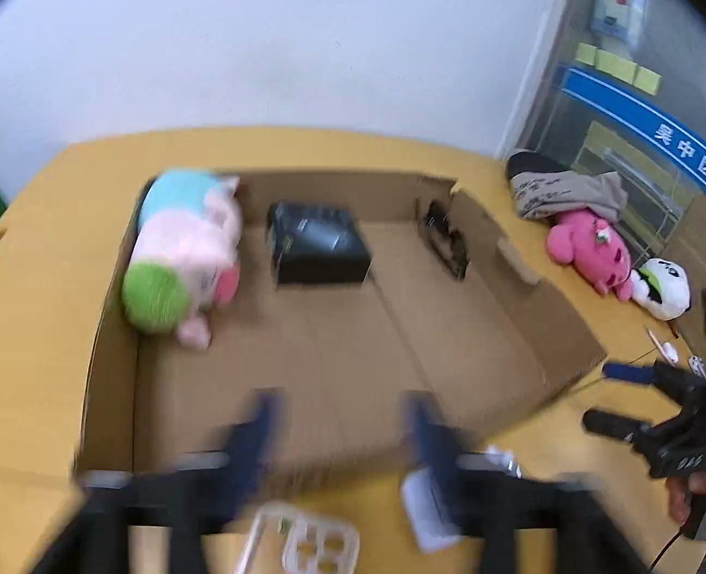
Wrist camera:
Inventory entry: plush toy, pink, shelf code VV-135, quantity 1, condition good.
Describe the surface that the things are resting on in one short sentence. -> They are on a yellowish, wood-toned tabletop beside a pale wall.
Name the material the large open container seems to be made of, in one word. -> Cardboard
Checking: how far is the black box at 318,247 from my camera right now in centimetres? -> 33.9
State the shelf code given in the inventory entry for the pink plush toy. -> Shelf code VV-135
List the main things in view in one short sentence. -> There is an open box holding a pastel plush toy, a small black box and dark glasses, with a pink plush, a panda-like plush and a grey cloth item nearby.
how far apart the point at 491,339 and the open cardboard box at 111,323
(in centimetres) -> 37.4
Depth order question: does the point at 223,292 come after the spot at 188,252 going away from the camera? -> Yes
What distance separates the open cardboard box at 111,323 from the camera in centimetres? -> 19.6
